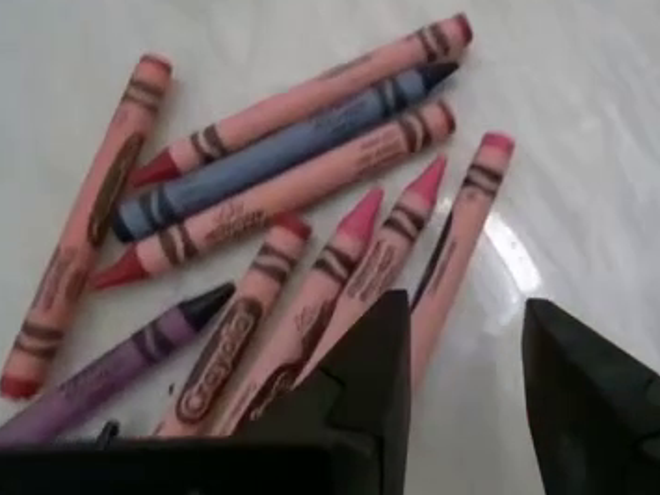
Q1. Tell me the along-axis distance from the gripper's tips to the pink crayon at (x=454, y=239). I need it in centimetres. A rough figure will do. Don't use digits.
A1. Three centimetres.

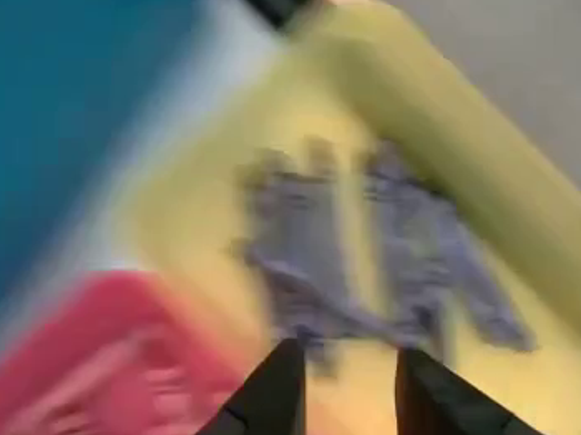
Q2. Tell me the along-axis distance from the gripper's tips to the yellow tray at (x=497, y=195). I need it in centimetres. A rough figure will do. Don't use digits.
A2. Fourteen centimetres.

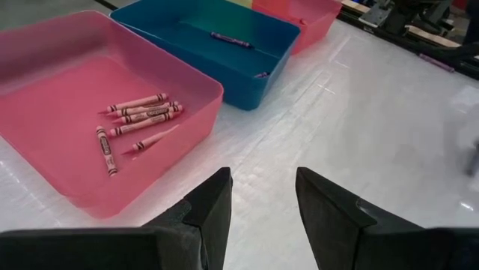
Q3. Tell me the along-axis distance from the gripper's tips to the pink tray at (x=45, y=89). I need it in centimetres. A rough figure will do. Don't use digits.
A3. Twenty-three centimetres.

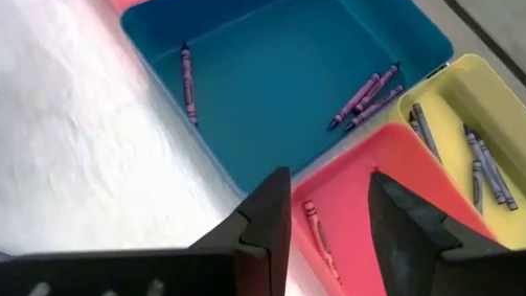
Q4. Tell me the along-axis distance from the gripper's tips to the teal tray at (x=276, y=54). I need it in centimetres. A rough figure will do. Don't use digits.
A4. Twenty-seven centimetres.

